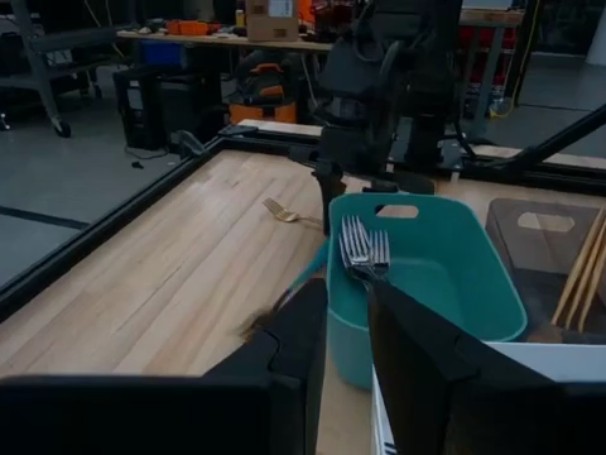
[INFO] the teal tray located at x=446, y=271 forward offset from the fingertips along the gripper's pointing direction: 12 inches
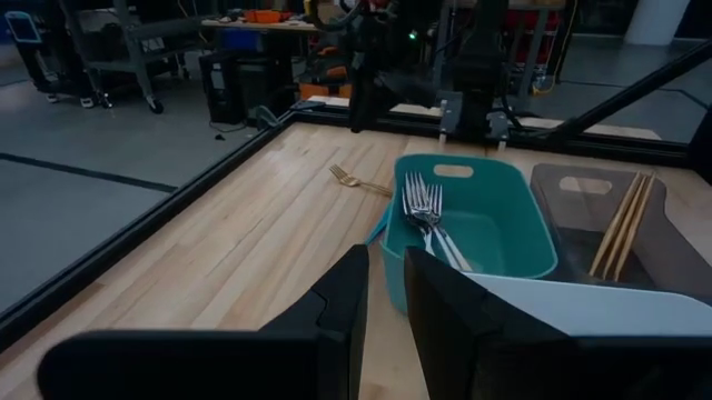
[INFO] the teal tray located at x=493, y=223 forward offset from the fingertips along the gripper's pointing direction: 13 inches
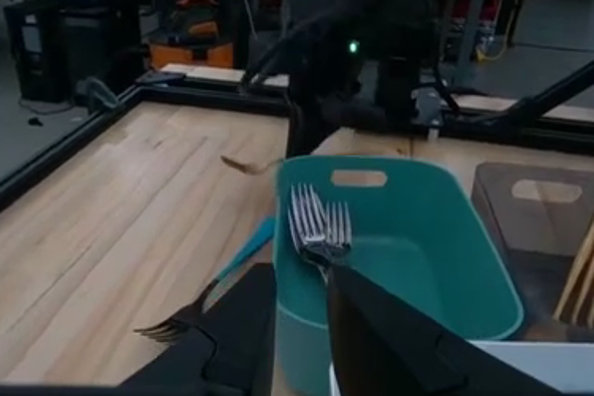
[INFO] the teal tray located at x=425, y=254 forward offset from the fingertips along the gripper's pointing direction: 12 inches
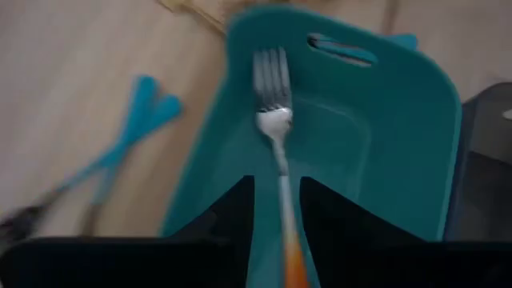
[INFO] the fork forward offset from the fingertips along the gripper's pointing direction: 4 inches
